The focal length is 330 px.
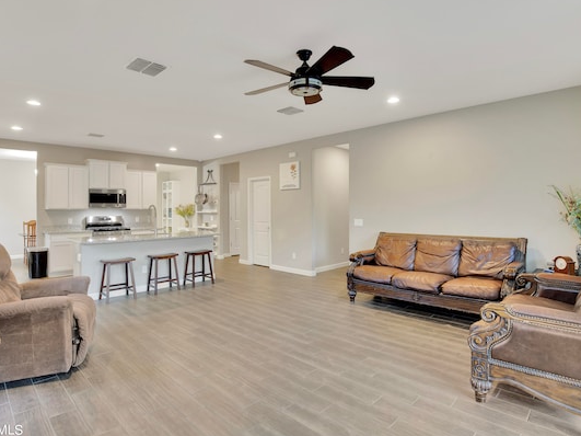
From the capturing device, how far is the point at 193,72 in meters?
3.44

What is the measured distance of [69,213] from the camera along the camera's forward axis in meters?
7.38

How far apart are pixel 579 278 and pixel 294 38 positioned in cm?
325

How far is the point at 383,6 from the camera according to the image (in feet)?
7.60

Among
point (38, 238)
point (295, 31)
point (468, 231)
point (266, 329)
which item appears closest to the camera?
point (295, 31)

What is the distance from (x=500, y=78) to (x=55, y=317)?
4875 mm

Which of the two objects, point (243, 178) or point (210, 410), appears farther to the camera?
point (243, 178)

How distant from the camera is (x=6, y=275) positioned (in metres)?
2.97

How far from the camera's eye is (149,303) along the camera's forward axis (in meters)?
4.75

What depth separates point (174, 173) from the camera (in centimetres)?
1128

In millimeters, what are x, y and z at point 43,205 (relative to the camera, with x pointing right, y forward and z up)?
(-5223, 6946, 265)

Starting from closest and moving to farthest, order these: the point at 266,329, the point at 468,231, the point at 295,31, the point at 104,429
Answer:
1. the point at 104,429
2. the point at 295,31
3. the point at 266,329
4. the point at 468,231

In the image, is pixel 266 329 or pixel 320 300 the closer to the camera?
pixel 266 329

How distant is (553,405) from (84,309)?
3769 millimetres

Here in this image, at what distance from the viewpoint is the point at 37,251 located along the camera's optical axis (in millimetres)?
6353

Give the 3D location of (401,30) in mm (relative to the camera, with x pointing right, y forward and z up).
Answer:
(898, 2621, 1520)

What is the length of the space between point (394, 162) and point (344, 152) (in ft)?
7.68

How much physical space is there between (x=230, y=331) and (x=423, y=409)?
2.15 m

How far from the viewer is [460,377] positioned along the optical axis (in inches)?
103

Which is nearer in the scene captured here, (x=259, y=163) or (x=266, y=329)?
(x=266, y=329)

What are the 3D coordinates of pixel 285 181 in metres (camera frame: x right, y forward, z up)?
(-0.11, 7.15, 0.80)

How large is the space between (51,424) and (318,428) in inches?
66.5

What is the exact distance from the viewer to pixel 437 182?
16.1 ft
